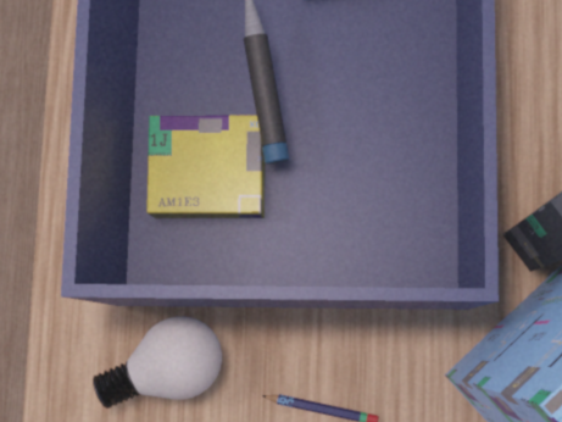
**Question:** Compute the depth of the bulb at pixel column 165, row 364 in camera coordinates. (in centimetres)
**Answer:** Approximately 55.0 cm.

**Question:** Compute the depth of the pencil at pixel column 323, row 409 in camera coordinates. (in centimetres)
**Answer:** Approximately 58.6 cm.

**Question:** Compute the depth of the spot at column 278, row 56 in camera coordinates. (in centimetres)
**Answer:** Approximately 63.4 cm.

